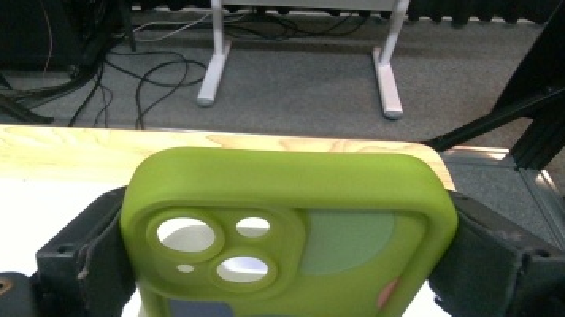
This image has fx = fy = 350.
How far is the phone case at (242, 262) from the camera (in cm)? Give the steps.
Real span ≈ 7.1 cm
Edges: (132, 262), (435, 262)
Apparent span = 435 − 132 = 303 px
Depth = focal length × real span ÷ apparent span = 350 × 7.1 ÷ 303 = 8.2 cm
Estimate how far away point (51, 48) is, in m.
1.360
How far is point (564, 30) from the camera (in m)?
0.915
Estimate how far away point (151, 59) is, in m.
1.659
